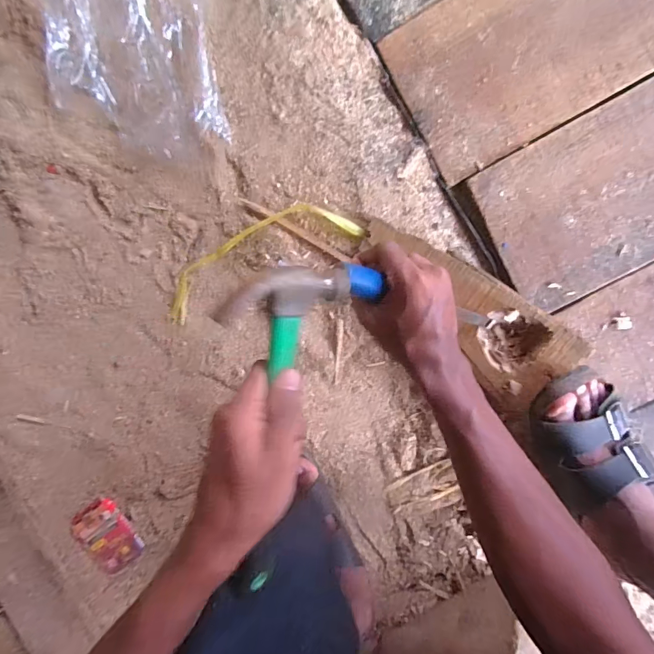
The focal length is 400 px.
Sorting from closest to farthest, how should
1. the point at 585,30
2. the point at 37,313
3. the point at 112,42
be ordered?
the point at 585,30 → the point at 112,42 → the point at 37,313

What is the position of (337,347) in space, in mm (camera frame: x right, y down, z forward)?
(14, 27, 534)

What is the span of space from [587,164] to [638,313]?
7.32 inches

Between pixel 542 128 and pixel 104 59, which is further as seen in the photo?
pixel 104 59

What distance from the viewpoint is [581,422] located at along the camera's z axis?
42.4 cm

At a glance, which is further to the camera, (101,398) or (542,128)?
(101,398)

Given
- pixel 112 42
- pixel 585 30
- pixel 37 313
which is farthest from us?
pixel 37 313

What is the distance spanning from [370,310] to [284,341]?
9.0 cm

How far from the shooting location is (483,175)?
45.5cm

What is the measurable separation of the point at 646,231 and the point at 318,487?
0.508 m

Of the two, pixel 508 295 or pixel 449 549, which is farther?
pixel 449 549

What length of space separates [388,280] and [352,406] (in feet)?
0.886

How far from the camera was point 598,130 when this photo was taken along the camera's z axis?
1.429 feet

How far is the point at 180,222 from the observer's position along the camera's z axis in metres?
0.531

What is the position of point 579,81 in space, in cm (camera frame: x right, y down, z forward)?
(28.4, -27.5, 43.3)

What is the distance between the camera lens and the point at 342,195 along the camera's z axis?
1.593 feet

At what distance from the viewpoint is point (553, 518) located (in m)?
0.304

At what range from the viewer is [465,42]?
1.442 feet

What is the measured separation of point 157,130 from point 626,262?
0.593 meters

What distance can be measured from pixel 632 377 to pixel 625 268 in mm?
133

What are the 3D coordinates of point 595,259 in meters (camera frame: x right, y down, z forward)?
(0.315, -0.080, 0.461)

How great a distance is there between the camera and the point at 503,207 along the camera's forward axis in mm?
459

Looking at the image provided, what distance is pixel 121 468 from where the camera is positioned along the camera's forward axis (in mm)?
588
